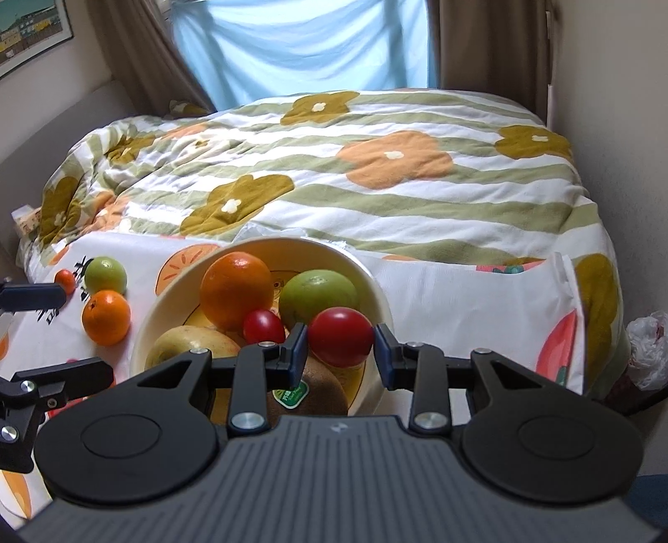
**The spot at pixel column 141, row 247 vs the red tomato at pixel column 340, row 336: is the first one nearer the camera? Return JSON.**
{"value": false}

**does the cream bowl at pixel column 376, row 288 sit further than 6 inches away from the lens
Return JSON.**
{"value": true}

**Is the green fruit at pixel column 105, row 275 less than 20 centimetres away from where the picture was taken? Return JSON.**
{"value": false}

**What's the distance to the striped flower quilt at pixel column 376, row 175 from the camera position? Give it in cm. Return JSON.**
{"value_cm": 69.0}

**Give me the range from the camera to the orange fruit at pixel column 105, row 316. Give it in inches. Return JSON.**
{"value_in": 9.2}

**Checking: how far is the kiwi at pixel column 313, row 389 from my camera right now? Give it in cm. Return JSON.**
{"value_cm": 16.0}

